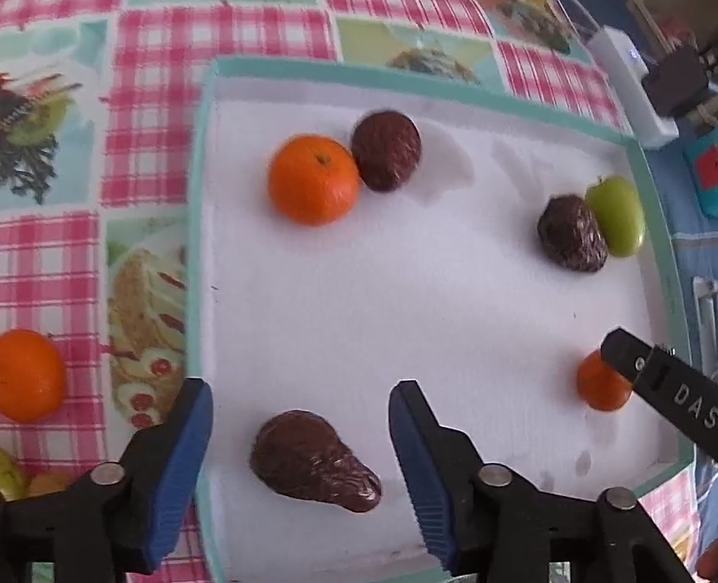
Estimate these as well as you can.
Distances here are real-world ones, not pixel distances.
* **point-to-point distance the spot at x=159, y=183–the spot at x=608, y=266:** 261 mm
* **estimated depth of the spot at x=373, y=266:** 197 mm
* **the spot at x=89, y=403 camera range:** 147 mm
